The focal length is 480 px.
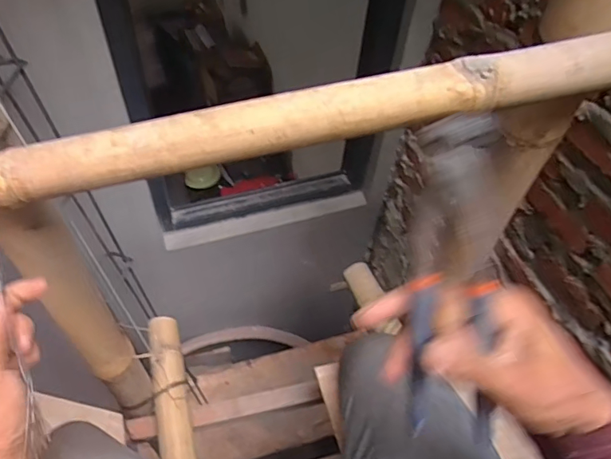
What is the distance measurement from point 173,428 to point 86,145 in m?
0.63

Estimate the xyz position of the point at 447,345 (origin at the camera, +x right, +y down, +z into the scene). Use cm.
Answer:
(8.1, 6.8, 30.6)

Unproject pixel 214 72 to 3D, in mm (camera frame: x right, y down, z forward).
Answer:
(-483, -819, 2421)

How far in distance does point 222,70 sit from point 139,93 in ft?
4.84

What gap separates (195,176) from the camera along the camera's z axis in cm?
240.2

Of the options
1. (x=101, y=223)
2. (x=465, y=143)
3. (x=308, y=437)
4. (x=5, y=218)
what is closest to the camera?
(x=465, y=143)

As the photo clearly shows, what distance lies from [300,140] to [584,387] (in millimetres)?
244

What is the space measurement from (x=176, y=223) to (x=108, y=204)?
0.30 meters

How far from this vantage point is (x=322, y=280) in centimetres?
172.5

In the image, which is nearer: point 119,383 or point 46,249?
point 46,249

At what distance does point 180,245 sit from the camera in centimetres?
141.6

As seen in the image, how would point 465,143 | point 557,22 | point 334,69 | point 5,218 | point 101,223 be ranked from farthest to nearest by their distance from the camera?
point 334,69, point 101,223, point 557,22, point 5,218, point 465,143

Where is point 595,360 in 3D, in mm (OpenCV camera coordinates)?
(484, 223, 932)

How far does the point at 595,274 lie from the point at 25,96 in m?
1.01

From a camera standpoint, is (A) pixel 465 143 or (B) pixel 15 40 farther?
(B) pixel 15 40

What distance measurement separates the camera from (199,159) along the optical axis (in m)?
0.37

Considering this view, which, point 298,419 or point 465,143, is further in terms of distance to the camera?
point 298,419

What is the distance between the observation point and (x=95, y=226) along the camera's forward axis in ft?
3.36

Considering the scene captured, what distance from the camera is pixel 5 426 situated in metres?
0.28

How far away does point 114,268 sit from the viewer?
1.11 meters

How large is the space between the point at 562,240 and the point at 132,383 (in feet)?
2.56

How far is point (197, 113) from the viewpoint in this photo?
1.213 feet

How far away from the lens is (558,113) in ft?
1.78
